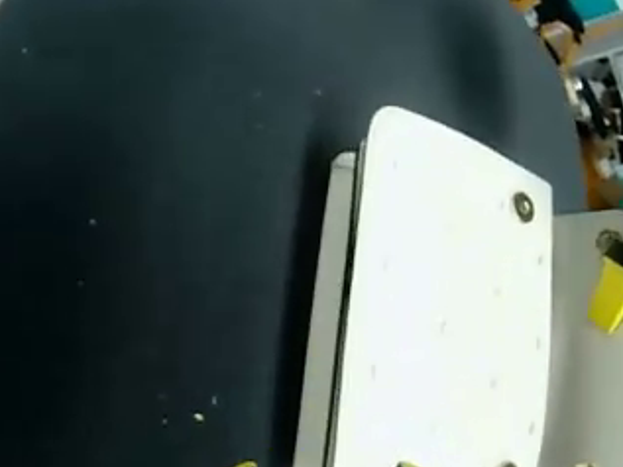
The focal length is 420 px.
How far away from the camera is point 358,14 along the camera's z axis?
0.29 m

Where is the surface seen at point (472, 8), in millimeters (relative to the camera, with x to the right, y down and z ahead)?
(190, -288, 435)

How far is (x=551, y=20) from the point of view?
1.14m

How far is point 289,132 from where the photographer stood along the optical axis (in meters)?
0.23

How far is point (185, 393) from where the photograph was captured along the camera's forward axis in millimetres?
161

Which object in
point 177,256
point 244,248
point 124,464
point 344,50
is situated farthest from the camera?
point 344,50

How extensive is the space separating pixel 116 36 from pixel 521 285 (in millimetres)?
242

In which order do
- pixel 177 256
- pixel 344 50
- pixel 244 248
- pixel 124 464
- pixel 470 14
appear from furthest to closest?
pixel 470 14
pixel 344 50
pixel 244 248
pixel 177 256
pixel 124 464

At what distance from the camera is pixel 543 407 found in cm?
18.8

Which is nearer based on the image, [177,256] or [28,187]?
[28,187]

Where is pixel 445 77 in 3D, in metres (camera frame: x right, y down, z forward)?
(0.116, -0.144, 0.343)

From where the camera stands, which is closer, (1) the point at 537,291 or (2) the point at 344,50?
(1) the point at 537,291

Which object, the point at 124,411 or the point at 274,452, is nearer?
the point at 124,411

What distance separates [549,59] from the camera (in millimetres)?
619

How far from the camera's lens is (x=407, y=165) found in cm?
18.8

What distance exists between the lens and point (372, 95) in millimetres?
274

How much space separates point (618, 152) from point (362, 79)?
3.04 m

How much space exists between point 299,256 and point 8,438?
0.524 feet

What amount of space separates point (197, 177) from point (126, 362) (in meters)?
0.09

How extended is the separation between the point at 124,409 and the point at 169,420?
0.02 metres

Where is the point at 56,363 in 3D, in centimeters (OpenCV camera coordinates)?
(-9.9, 4.5, 13.2)

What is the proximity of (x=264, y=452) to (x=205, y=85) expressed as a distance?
183mm

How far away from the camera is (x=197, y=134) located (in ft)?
0.62
